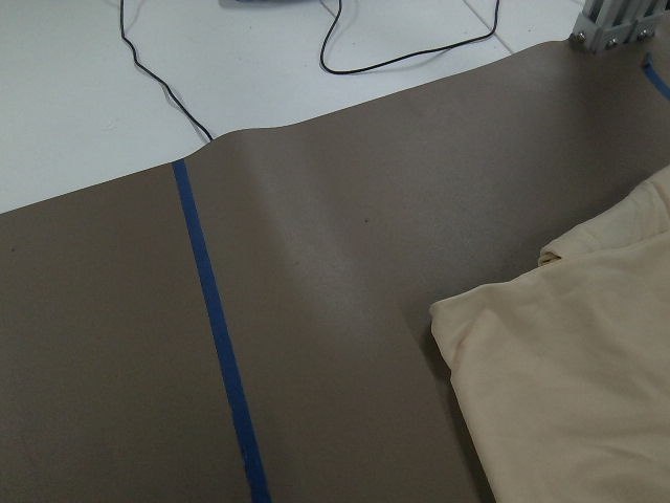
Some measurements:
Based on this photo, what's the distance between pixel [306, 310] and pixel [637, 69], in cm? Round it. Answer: 35
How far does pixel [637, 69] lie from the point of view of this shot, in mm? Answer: 415
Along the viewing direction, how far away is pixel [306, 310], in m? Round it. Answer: 0.32
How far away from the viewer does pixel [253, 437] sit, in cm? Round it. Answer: 28
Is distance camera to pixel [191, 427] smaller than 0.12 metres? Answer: no
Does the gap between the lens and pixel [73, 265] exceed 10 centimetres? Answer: yes
